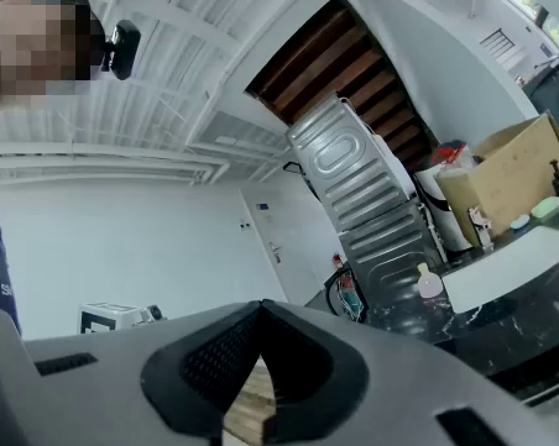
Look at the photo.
### Distance of the point at (252,125) relative to the bottle at (432,284)? Round it. Reply in plain English.
I get 8ft.

### Work out how far the point at (429,159) is from the camera's viewpoint. Round it. Reply in plain English.
4ft or so.

### Depth estimate for the point at (328,188), please. Round it. Reply in plain English.
Maybe 4ft.

